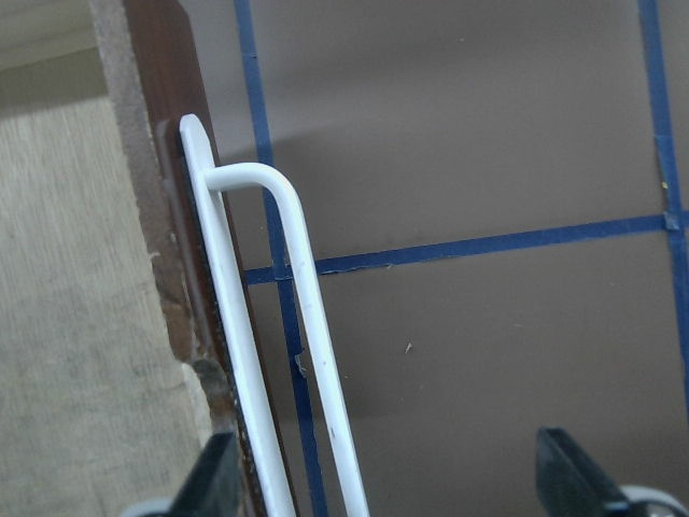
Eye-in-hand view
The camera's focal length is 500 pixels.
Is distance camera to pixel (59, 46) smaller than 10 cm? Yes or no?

no

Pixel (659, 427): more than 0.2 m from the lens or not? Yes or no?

yes

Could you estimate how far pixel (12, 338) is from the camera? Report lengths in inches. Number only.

11.7

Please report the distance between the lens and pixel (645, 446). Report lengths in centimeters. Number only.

30.8

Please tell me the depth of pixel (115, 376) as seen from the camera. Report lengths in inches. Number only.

11.5

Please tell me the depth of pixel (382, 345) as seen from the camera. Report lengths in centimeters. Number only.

32.7

